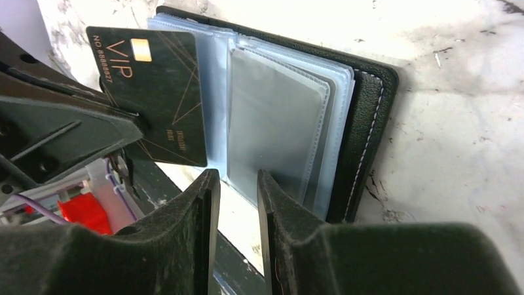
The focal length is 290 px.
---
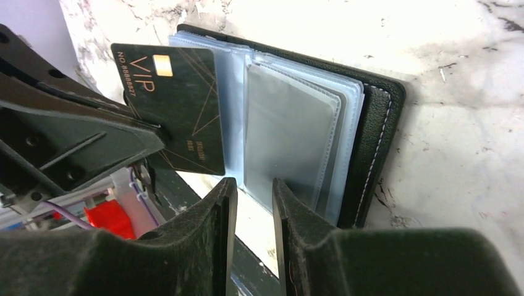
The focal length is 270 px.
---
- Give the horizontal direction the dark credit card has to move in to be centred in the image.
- Right.
